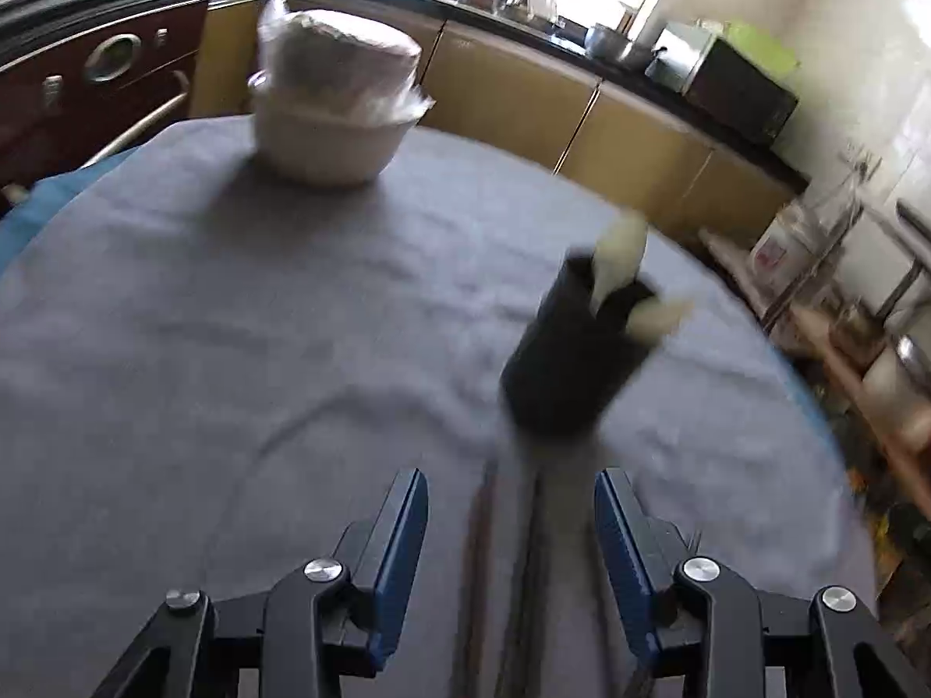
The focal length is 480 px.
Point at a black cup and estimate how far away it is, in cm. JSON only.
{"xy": [570, 362], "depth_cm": 27.4}
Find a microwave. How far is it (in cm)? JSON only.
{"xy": [695, 64], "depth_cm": 121.4}
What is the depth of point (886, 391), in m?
0.65
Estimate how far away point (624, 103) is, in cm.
111.0
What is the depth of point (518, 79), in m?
1.03
